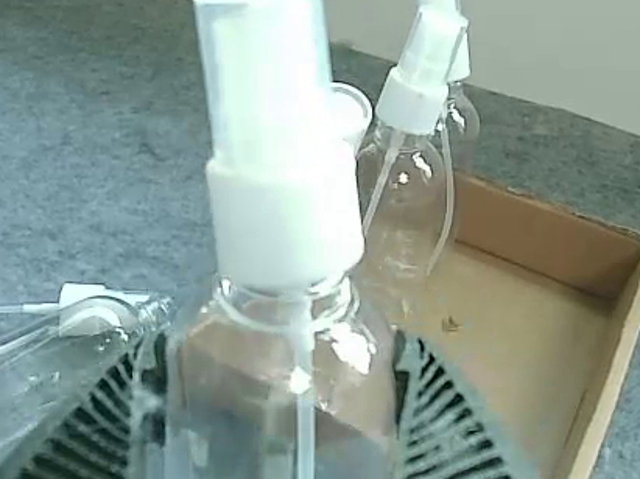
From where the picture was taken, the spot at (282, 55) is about 8.8 centimeters away.
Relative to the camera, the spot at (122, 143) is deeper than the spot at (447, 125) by 13.6 centimeters.
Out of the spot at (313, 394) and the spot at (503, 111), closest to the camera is the spot at (313, 394).
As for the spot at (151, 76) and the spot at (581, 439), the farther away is the spot at (151, 76).
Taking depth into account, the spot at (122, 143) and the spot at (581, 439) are 30.0 centimeters apart.
